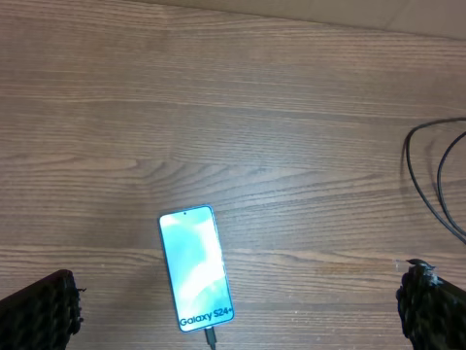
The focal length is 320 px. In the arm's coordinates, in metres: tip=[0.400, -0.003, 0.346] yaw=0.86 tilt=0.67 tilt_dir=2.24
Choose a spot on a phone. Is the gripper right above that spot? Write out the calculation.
Phone: at (188, 233)
Spot straight below the gripper: (189, 248)
Offset right in the image ≈ -0.001 m
Offset up in the image ≈ 0.020 m
Image right, in the arm's axes = (cos(yaw), sin(yaw)) = (cos(0.86), sin(0.86)) = (0.652, 0.758)
Image up, in the arm's axes = (-sin(yaw), cos(yaw)) = (-0.758, 0.652)
Move = offset right * image right + offset up * image up = -0.001 * (0.652, 0.758) + 0.020 * (-0.758, 0.652) = (-0.016, 0.012) m
New position = tip + move = (0.400, -0.003) + (-0.016, 0.012) = (0.384, 0.009) m
Length of the move = sqrt((-0.016)^2 + 0.012^2) = 0.02000 m
Lined up (within 0.02 m)? 0.02000 >= 0.02, so no
